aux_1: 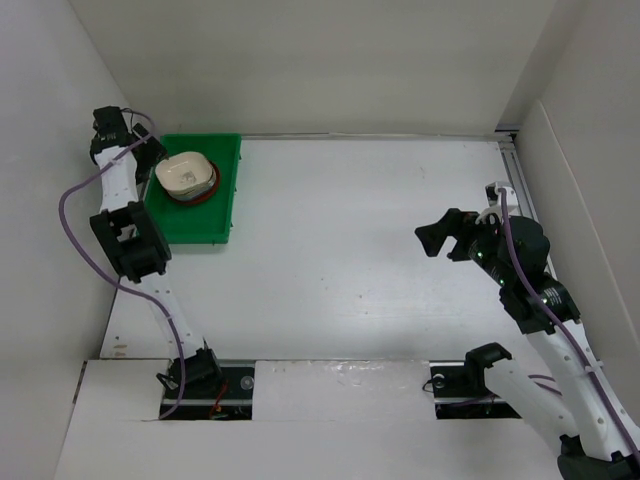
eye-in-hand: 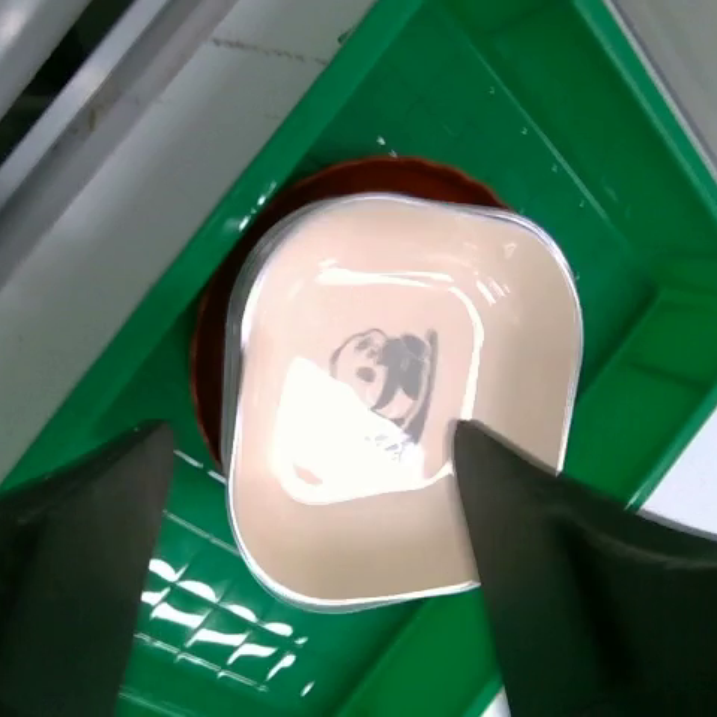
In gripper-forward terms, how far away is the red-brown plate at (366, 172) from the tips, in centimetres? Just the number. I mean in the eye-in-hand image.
13.2

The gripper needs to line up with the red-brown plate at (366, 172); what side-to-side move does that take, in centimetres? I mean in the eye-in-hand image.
2.0 to the right

